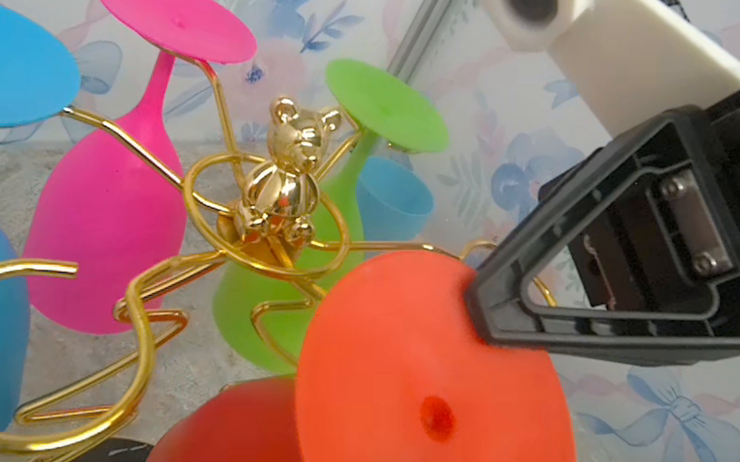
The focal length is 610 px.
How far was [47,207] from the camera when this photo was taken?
31.3 cm

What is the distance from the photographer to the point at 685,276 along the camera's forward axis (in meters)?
0.175

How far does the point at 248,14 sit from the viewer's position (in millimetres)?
713

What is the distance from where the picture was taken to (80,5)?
1.913 feet

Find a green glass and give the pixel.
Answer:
[383, 107]

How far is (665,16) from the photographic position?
7.44 inches

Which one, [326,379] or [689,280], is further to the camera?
[689,280]

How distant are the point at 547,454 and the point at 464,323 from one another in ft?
0.117

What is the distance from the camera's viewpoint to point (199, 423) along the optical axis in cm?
22.1

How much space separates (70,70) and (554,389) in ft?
0.611

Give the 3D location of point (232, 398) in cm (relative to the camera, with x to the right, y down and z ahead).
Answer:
(-5.0, 5.7, 22.3)

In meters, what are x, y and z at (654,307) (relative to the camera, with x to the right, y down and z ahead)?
(0.085, 0.021, 0.186)

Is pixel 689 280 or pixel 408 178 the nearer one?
pixel 689 280

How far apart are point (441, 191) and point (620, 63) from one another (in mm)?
735

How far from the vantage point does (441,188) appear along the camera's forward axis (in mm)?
938

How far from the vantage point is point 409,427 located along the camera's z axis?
138 mm

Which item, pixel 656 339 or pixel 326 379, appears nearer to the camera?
pixel 326 379

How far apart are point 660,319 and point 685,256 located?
0.023 metres
